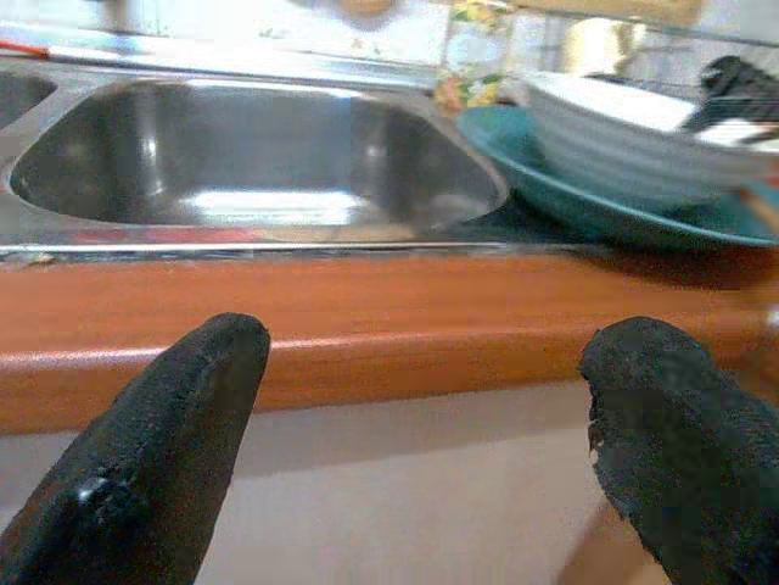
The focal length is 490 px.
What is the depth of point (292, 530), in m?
0.273
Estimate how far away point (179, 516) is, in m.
0.068
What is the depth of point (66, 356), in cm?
16.7
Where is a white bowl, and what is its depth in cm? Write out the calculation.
Location: (610, 137)
Edge pixels: (533, 122), (760, 179)
Apparent size = √((760 − 533)² + (179 − 122)²) = 234 px
True size ≈ 12.0 cm
Depth = focal length × true size ÷ apparent size = 490 × 12.0 ÷ 234 = 25.1 cm
